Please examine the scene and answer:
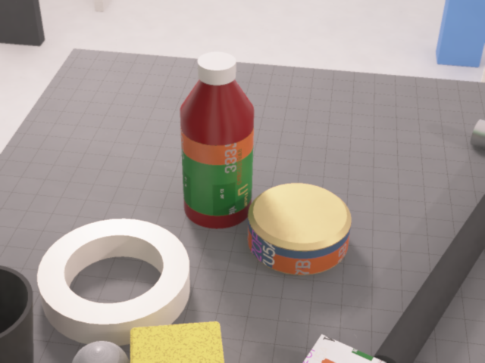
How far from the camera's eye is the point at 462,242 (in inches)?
23.93

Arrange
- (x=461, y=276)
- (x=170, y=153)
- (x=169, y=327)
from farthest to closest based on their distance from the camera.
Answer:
(x=170, y=153) → (x=461, y=276) → (x=169, y=327)

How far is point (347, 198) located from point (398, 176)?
0.207 feet

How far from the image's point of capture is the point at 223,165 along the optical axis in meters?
0.615

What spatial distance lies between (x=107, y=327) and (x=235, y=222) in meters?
0.164

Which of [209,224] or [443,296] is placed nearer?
[443,296]

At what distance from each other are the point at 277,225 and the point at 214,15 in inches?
80.33

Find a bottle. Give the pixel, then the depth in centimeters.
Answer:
(217,146), 60.2 centimeters

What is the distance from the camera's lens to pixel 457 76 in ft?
7.360

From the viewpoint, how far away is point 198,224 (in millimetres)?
658

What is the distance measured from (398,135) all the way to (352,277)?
0.218m

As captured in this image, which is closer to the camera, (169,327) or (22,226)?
(169,327)

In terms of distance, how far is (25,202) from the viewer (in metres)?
0.680

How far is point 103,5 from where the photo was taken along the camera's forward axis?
2.545 m

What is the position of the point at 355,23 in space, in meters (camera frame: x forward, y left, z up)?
(2.523, -0.376, 0.530)

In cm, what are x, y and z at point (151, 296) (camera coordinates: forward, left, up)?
(55.8, 6.7, -8.5)

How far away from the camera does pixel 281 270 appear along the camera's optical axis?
1.990 feet

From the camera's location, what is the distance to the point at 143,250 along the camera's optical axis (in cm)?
61.5
